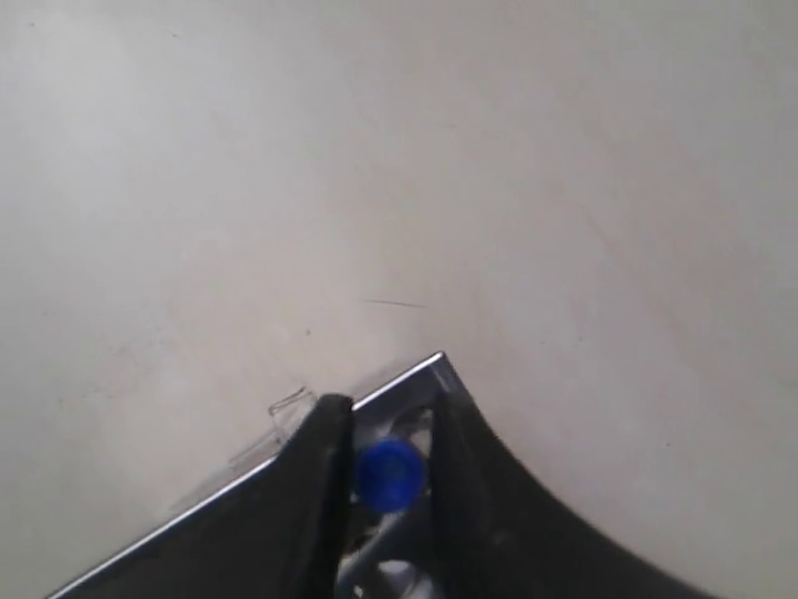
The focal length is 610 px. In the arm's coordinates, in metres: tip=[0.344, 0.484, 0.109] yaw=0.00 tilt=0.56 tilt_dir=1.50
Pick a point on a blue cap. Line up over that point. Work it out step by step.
Blue cap: pixel (389, 468)
Spot straight below the gripper: (394, 437)
Gap right in the picture ≈ -0.001 m
Gap up in the picture ≈ -0.006 m
Picture right, in the arm's axes = (cos(yaw), sin(yaw)) = (cos(0.00), sin(0.00)) = (1.000, 0.000)
Picture up, in the arm's axes = (-sin(yaw), cos(yaw)) = (0.000, 1.000)
Move = gap right × picture right + gap up × picture up = -0.001 × (1.000, 0.000) + (-0.006) × (0.000, 1.000) = (-0.001, -0.006) m
Target = tip + move = (0.344, 0.484) + (-0.001, -0.006) = (0.343, 0.478) m
Distance to move = √((-0.001)² + (-0.006)²) = 0.006 m
Lined up before moving (within 0.02 m)? 0.006 < 0.02, so yes
